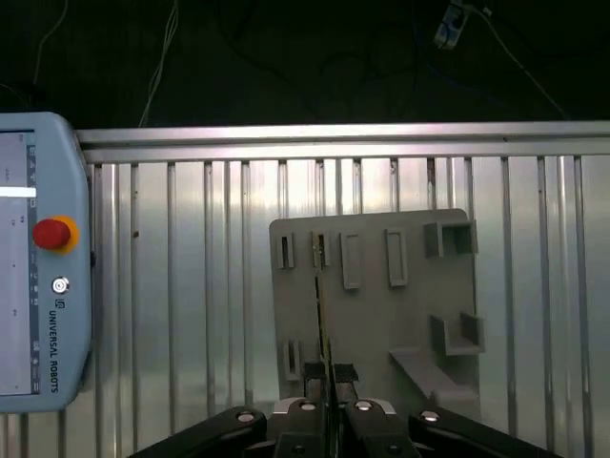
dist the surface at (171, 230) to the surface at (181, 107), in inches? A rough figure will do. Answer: approx 37 inches
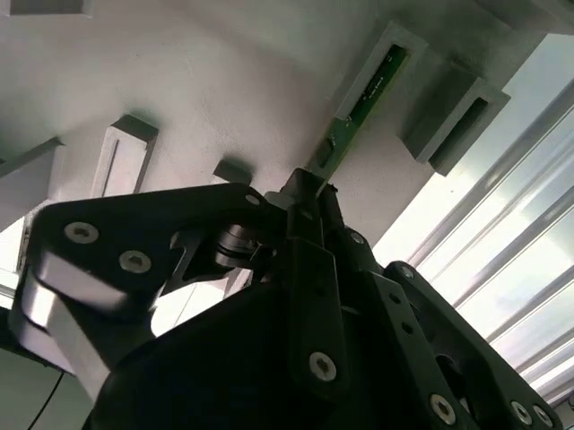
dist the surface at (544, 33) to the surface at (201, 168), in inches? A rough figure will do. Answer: approx 6 inches
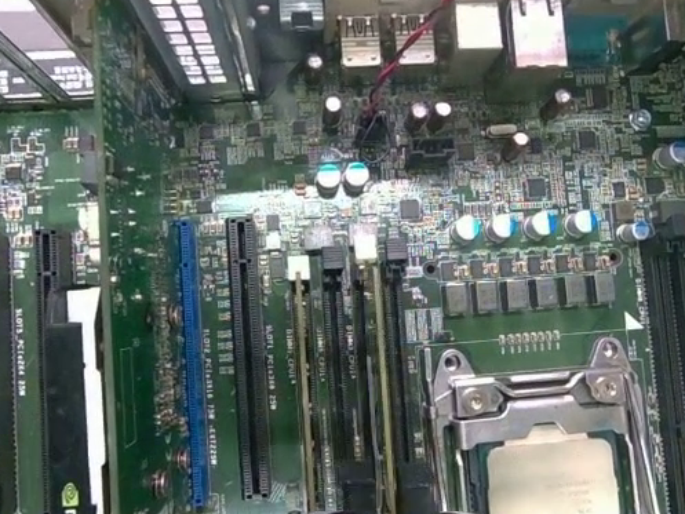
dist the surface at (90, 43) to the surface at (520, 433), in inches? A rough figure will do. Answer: approx 6 inches
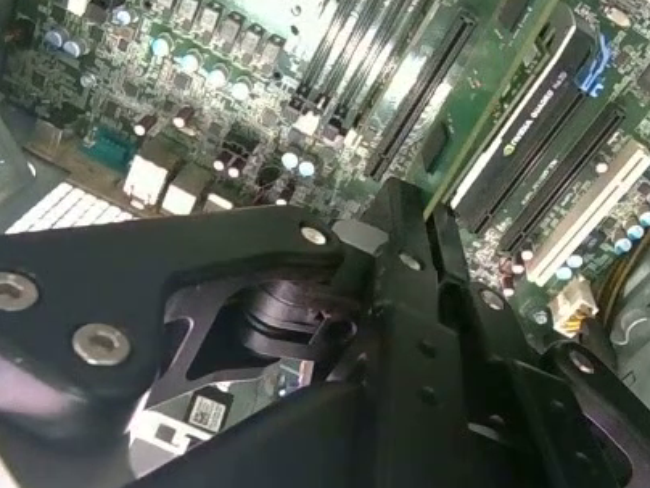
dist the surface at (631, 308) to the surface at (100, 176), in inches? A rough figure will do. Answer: approx 11 inches
